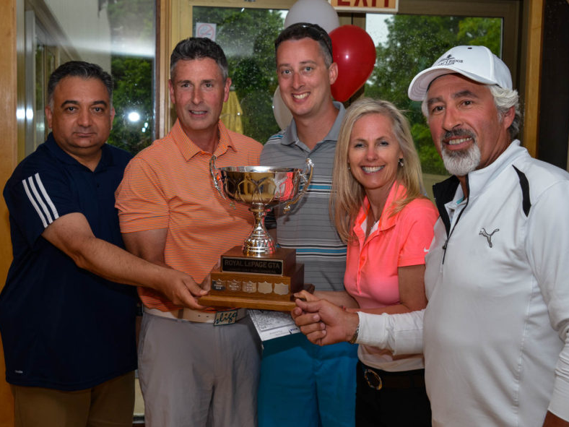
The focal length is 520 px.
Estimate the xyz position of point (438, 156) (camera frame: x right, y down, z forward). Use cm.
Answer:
(112, -41, 373)

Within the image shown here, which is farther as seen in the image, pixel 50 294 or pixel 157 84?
pixel 157 84

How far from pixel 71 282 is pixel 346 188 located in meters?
1.14

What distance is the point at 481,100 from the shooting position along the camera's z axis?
4.61 ft

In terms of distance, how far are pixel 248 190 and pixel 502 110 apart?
81 cm

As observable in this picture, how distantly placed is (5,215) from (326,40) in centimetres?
201

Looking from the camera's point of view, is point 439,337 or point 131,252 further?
point 131,252

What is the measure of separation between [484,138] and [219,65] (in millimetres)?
1093

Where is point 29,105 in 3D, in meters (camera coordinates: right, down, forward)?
(-1.50, -0.64, 3.06)

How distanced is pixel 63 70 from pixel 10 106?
954 millimetres

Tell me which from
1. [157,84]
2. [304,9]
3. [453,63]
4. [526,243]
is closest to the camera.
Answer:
[526,243]

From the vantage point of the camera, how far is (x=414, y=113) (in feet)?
12.2

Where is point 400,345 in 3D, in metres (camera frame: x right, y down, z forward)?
(0.35, 0.40, 1.57)

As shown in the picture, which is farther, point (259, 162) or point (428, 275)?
point (259, 162)

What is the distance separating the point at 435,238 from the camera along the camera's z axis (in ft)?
5.01

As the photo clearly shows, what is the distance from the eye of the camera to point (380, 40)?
3.65m

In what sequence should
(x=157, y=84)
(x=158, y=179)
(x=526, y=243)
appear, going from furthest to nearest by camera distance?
(x=157, y=84) > (x=158, y=179) > (x=526, y=243)

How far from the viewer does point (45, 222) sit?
6.40 ft

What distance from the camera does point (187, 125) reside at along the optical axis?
6.66ft

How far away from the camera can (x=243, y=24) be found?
3504 mm

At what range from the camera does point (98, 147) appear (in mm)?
2151

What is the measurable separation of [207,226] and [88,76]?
80cm

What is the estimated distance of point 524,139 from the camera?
363 centimetres
